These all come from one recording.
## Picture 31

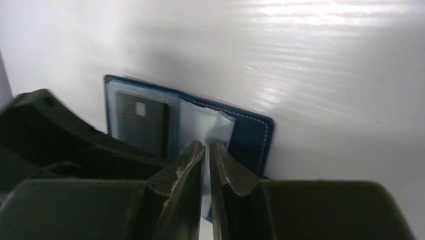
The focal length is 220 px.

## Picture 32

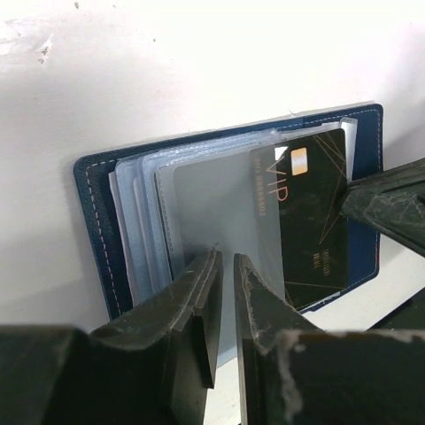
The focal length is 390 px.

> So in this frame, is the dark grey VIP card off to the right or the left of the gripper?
right
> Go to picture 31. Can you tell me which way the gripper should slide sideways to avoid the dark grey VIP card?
right
